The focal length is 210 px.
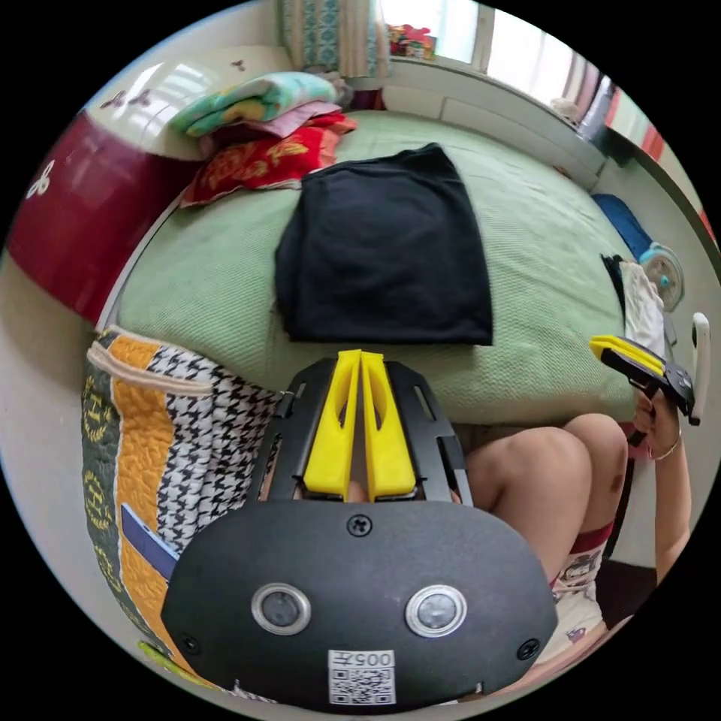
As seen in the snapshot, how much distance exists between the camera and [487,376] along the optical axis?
323 mm

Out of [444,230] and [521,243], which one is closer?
[444,230]

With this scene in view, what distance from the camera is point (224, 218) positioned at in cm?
39.8

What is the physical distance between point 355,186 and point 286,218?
0.173m

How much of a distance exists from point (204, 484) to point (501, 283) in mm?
693

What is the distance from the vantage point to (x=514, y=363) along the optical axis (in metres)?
0.326

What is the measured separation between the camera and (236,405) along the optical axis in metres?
0.341

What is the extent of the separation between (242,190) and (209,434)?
674 mm

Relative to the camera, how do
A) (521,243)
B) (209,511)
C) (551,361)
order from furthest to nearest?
(521,243) > (551,361) > (209,511)

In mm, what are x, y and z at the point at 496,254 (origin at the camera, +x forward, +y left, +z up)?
(370, -288, 238)

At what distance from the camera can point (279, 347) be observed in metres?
0.313

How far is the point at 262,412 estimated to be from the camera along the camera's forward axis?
407mm

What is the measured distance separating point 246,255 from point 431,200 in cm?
37.7

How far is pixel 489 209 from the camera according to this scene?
417 millimetres

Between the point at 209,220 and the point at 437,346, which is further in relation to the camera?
the point at 209,220

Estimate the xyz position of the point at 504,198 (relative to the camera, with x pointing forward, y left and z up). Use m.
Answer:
(0.445, -0.436, 0.516)

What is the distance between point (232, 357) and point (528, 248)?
0.695 metres

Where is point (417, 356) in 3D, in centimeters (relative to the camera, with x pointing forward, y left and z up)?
(32.2, -8.2, 1.3)

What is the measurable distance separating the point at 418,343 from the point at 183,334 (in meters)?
0.411

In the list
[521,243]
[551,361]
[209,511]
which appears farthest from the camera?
[521,243]

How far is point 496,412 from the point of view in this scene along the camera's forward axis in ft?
1.116

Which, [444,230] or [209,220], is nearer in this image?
[444,230]

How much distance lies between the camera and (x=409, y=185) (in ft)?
1.082
